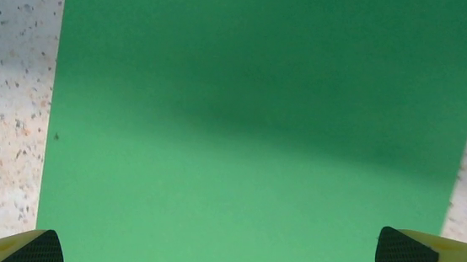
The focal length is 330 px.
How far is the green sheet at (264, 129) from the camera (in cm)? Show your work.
Real span ~ 19.5 cm
Edge pixels: (52, 107), (462, 150)
Span in pixels = sqrt((462 - 52)**2 + (150 - 107)**2) = 412 px
Depth = focal length * real span / span in pixels = 330 * 19.5 / 412 = 15.6 cm
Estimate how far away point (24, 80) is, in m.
0.176
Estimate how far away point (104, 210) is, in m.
0.173
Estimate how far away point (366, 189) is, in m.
0.147
